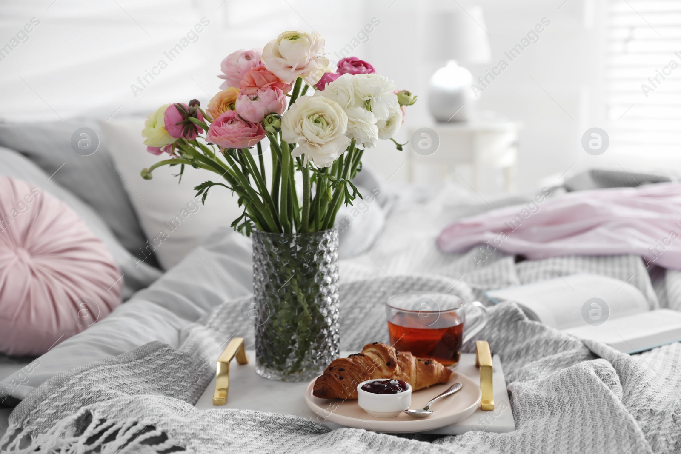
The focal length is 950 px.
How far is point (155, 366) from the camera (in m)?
1.216
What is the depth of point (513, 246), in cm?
188.3
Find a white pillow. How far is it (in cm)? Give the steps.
Pixel: (166, 195)
Edge pixels: (105, 122), (201, 238)
Span in pixels = sqrt((201 - 105)^2 + (238 - 122)^2) = 151 px
Actual span ≈ 28.9 cm
Depth = focal length * actual span / span in pixels = 950 * 28.9 / 151 = 181.8 cm
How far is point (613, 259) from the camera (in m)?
1.784
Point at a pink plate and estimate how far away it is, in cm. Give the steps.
Pixel: (403, 420)
Edge pixels: (312, 410), (479, 404)
Span in pixels = sqrt((479 - 312)^2 + (410 - 404)^2) = 167 px
Actual span ≈ 19.6 cm
Depth = focal length * actual span / span in pixels = 950 * 19.6 / 167 = 111.5 cm
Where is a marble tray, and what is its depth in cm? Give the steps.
Pixel: (297, 405)
Edge pixels: (204, 391), (509, 405)
Span in pixels = sqrt((509 - 204)^2 + (405 - 391)^2) = 305 px
Actual span ≈ 37.9 cm
Depth = focal length * actual span / span in pixels = 950 * 37.9 / 305 = 118.0 cm
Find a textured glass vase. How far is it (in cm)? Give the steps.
Pixel: (296, 304)
Edge pixels: (294, 380), (297, 234)
Span in pixels = sqrt((297 - 294)^2 + (380 - 234)^2) = 146 px
Actual span ≈ 18.3 cm
Depth = focal length * actual span / span in pixels = 950 * 18.3 / 146 = 119.1 cm
